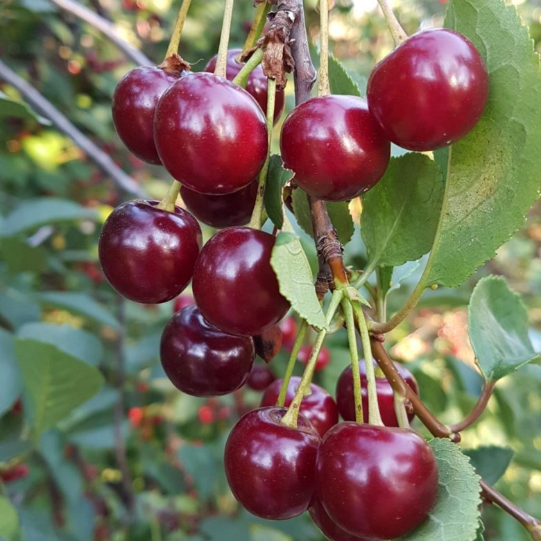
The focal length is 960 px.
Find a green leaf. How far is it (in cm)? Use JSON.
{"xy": [402, 211], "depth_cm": 17.2}
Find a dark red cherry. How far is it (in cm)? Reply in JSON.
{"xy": [429, 89], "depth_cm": 14.3}
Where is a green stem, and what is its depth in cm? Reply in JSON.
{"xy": [265, 169], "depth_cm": 15.9}
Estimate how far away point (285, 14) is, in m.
0.165
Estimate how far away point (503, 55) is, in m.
0.150
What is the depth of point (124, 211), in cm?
16.5
